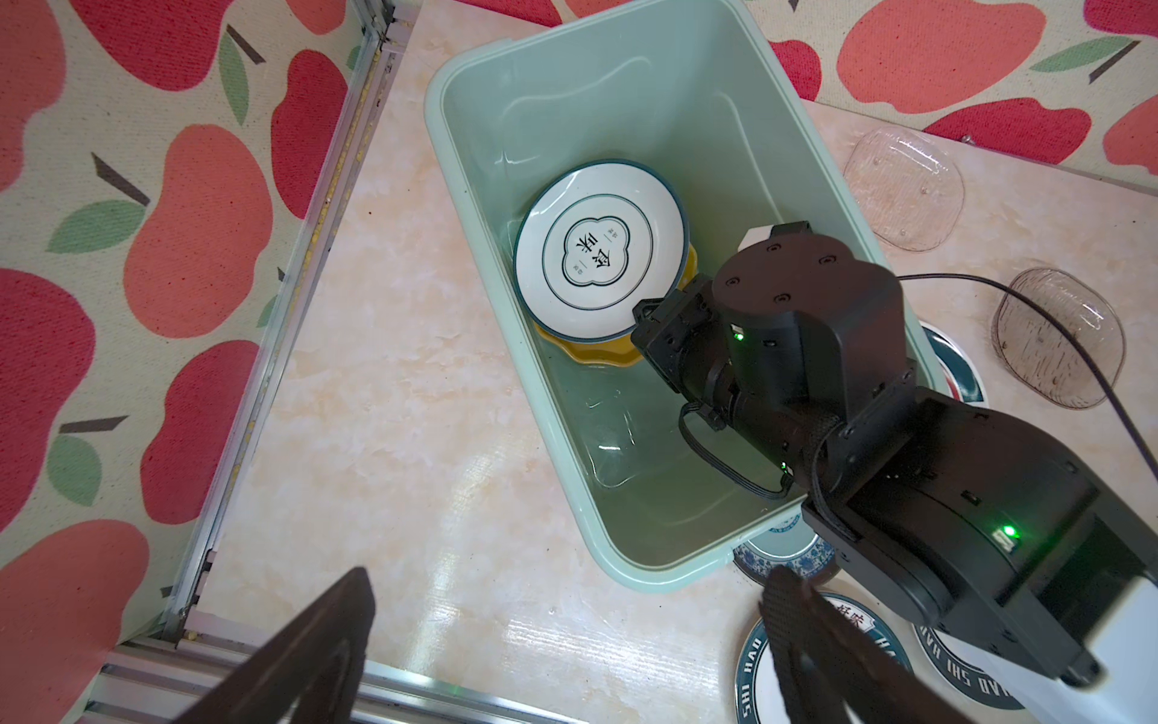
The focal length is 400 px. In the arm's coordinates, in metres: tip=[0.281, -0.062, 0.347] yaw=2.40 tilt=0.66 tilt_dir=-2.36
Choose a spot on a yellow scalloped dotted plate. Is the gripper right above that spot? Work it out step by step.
Yellow scalloped dotted plate: pixel (602, 355)
Where the gripper would land: (555, 473)
Gap right in the image ~ 0.048 m
Gap up in the image ~ 0.113 m
Image right, in the arm's axes = (cos(yaw), sin(yaw)) = (cos(2.40), sin(2.40)) = (-0.737, 0.675)
Image up, in the arm's axes = (-sin(yaw), cos(yaw)) = (-0.675, -0.737)
Move = gap right * image right + gap up * image up = 0.048 * (-0.737, 0.675) + 0.113 * (-0.675, -0.737) = (-0.112, -0.051) m
New position = tip + move = (0.281, -0.062) + (-0.112, -0.051) = (0.169, -0.113) m
Distance to move = sqrt((-0.112)**2 + (-0.051)**2) = 0.123 m
Lined up (within 0.02 m)? 0.123 >= 0.02, so no
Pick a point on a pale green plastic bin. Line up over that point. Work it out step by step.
Pale green plastic bin: pixel (477, 207)
Where the gripper would land: (555, 473)
Gap right in the image ~ -0.053 m
Gap up in the image ~ 0.175 m
Image right, in the arm's axes = (cos(yaw), sin(yaw)) = (cos(2.40), sin(2.40)) = (-0.737, 0.675)
Image up, in the arm's axes = (-sin(yaw), cos(yaw)) = (-0.675, -0.737)
Move = gap right * image right + gap up * image up = -0.053 * (-0.737, 0.675) + 0.175 * (-0.675, -0.737) = (-0.079, -0.165) m
New position = tip + move = (0.281, -0.062) + (-0.079, -0.165) = (0.202, -0.227) m
Distance to move = sqrt((-0.079)**2 + (-0.165)**2) = 0.183 m
Lined up already (within 0.02 m)? 0.183 >= 0.02, so no
